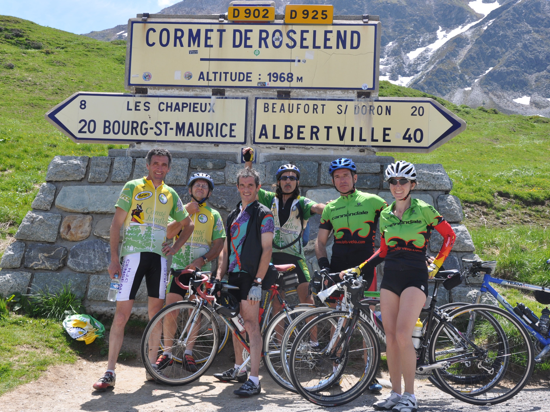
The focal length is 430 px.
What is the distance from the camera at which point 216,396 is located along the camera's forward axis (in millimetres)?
3729

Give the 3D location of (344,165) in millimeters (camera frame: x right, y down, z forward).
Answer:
(679, -396, 4246)

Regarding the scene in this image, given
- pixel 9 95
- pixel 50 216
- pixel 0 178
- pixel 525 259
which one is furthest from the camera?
pixel 9 95

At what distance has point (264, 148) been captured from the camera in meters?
5.69

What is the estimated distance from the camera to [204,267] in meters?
4.47

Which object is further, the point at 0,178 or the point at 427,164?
the point at 0,178

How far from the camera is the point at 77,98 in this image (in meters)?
5.64

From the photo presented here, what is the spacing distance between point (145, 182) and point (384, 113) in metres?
3.18

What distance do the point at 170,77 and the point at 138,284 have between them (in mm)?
3003

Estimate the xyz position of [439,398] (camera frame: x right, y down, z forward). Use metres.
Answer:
(1.45, 1.69, 3.82)

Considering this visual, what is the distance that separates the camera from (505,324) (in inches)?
174

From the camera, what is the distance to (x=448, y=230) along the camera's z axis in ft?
11.7

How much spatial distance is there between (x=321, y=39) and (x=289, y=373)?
4250 mm

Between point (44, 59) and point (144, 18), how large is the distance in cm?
2671

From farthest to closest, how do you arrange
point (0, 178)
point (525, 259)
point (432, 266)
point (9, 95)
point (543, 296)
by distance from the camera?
point (9, 95)
point (0, 178)
point (525, 259)
point (543, 296)
point (432, 266)

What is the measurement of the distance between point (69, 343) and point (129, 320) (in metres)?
0.69

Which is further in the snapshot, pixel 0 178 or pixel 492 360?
pixel 0 178

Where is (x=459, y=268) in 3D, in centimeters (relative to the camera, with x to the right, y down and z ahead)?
(215, 73, 508)

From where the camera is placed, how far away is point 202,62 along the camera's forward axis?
5731 millimetres

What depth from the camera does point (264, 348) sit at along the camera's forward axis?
12.7 ft

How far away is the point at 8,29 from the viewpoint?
3126cm

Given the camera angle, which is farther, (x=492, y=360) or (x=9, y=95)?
(x=9, y=95)

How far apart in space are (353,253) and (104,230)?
308 centimetres
